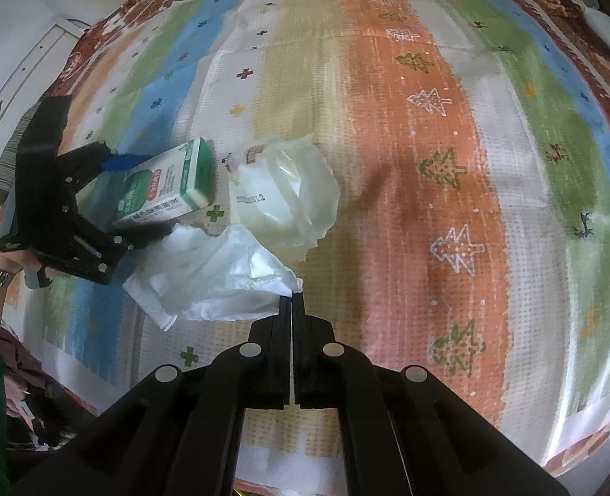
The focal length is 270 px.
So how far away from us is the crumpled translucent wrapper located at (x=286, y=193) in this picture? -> Close to 14.2 cm.
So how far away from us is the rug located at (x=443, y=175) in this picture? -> Close to 18.3 cm.
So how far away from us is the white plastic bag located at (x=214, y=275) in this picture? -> Close to 13.7 cm.
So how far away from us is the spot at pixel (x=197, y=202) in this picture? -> Close to 20.8 cm.
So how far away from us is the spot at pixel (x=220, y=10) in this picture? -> Close to 35.0 cm.
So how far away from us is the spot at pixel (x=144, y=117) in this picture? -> Close to 28.7 cm.
